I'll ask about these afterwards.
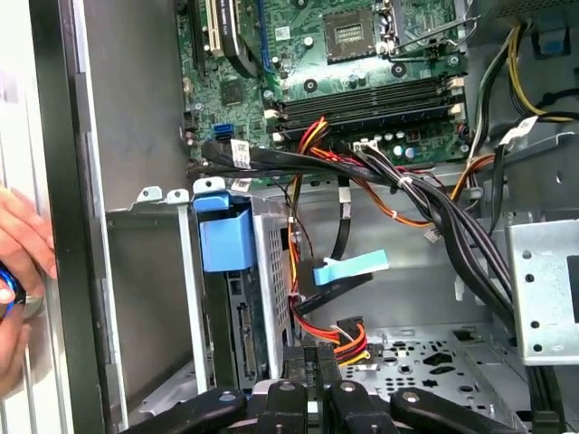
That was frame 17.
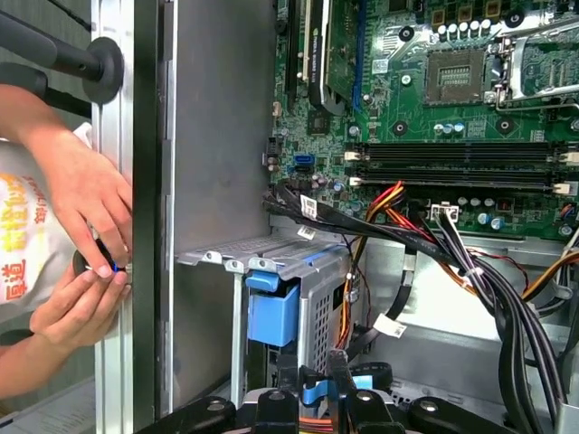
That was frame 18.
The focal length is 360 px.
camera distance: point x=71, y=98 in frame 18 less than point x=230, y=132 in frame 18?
nope

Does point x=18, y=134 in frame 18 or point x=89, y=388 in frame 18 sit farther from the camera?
point x=89, y=388 in frame 18

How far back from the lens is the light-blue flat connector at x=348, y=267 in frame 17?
~15.1 cm

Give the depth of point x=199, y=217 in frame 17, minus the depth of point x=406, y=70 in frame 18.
-9.8 cm

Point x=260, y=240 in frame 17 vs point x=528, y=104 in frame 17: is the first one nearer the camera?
yep

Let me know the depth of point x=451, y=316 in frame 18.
~30.1 cm

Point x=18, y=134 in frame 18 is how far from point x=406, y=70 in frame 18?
~50.1 cm

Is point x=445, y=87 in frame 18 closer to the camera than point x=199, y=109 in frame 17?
yep

